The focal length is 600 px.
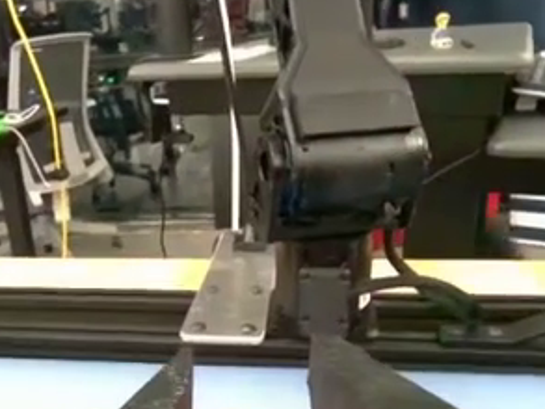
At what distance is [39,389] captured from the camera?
0.324 m

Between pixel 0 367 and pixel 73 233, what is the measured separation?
2.731 m

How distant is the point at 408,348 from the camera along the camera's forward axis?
34.6 cm

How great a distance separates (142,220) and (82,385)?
2.898m

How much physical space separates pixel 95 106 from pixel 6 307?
2.948m

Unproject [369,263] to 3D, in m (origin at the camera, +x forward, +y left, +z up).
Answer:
(0.353, -0.053, -0.034)

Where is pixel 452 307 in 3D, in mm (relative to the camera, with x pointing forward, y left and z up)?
(376, -106, -63)

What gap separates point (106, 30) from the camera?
3.137 metres

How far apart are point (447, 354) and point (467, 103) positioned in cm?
36.9

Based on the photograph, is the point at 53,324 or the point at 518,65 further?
the point at 518,65

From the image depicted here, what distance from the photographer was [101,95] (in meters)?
3.207

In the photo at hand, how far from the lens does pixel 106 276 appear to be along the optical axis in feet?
1.554

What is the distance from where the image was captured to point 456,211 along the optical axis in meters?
0.668

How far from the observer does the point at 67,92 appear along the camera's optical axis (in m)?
2.420

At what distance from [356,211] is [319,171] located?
3.5cm

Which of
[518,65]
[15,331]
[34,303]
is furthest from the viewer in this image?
[518,65]

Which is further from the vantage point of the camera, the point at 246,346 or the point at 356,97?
the point at 246,346

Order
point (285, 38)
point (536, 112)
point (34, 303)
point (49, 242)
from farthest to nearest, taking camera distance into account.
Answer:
point (49, 242)
point (536, 112)
point (34, 303)
point (285, 38)

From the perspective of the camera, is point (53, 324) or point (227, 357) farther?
point (53, 324)

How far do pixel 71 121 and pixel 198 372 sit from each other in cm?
226.5

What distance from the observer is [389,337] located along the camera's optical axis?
35.9 centimetres

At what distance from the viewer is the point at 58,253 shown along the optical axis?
2.397 metres

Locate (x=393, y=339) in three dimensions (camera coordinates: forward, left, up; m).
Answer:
(0.357, -0.069, -0.079)
